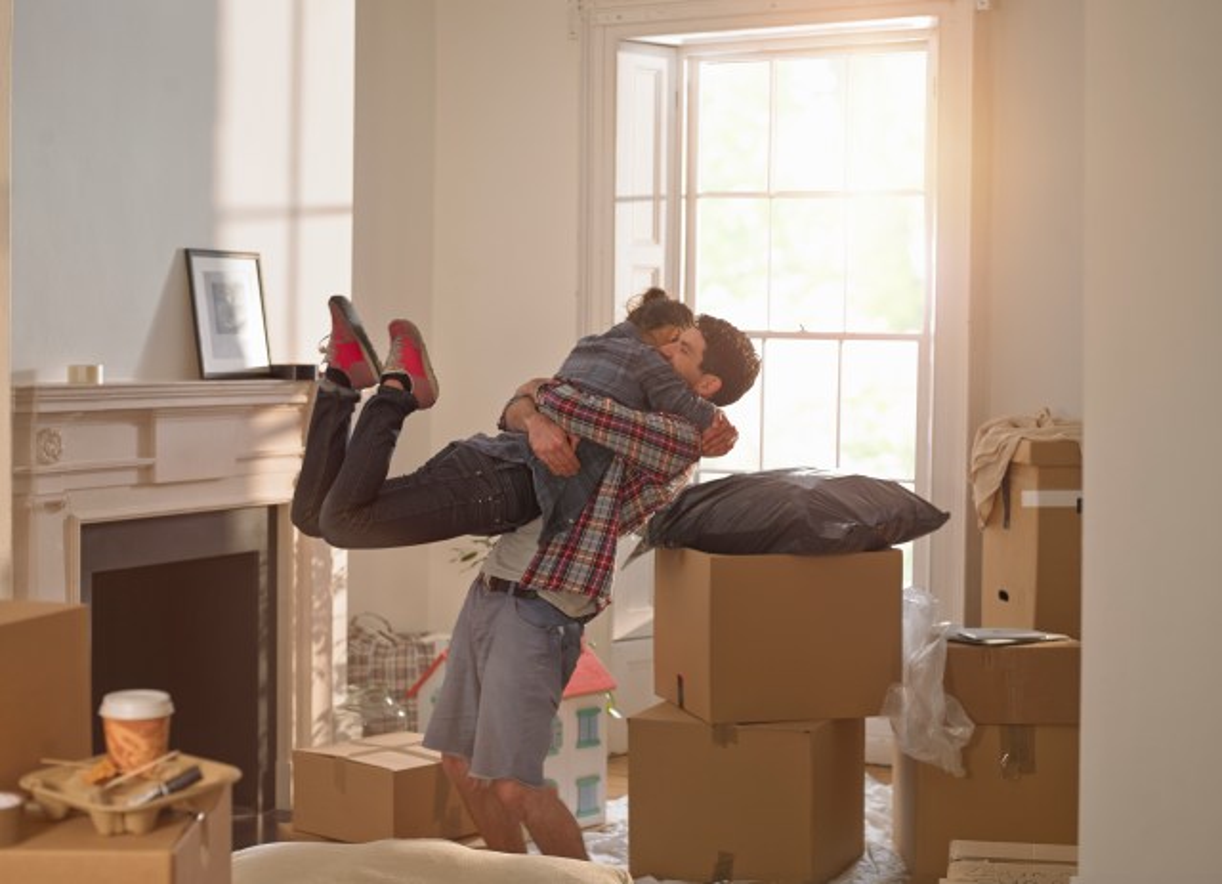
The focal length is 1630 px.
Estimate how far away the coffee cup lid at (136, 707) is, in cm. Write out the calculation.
Endpoints: (100, 704), (174, 705)
True span ≈ 7.7 cm
Span in the image = √((174 - 100)² + (705 - 704)²) = 74 px
Distance = focal length × true span / span in the image = 1630 × 7.7 / 74 = 169.6 cm
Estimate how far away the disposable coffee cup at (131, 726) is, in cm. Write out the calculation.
Endpoints: (131, 689), (131, 772)
True span ≈ 8.7 cm
Span in the image = 772 - 689 = 83 px
Distance = focal length × true span / span in the image = 1630 × 8.7 / 83 = 170.9 cm
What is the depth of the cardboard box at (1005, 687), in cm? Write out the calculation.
Endpoints: (945, 682), (1080, 682)
True span ≈ 31.5 cm
Span in the image = 1080 - 945 = 135 px
Distance = focal length × true span / span in the image = 1630 × 31.5 / 135 = 380.3 cm
